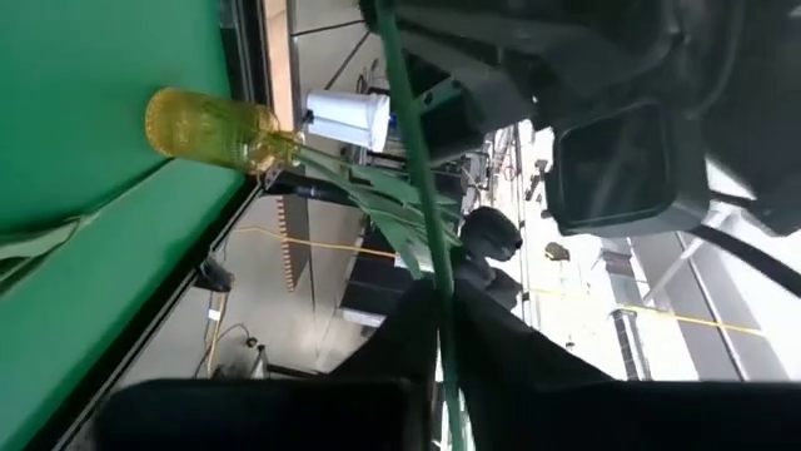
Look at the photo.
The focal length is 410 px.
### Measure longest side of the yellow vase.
around 13 centimetres

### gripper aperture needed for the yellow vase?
around 6 centimetres

